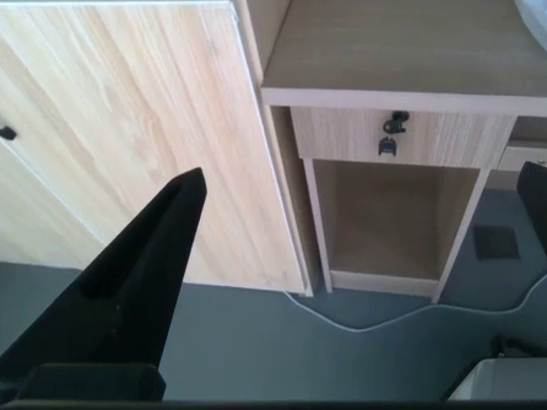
The maximum extent of the locked drawer at (x=433, y=139) is roughly 11.6 inches.
